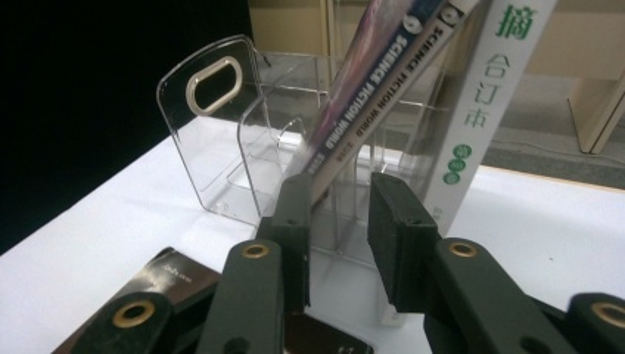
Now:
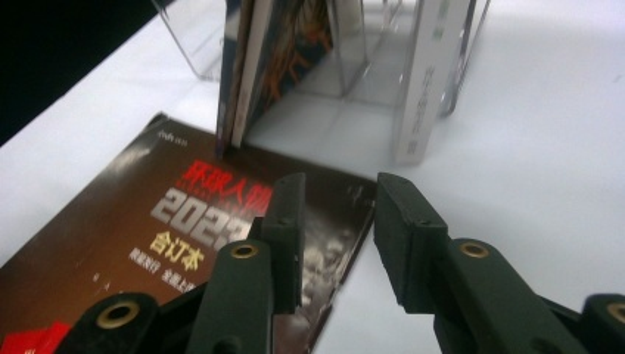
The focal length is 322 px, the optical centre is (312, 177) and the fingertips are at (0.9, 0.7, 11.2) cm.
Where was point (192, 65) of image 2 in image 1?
[198, 194]
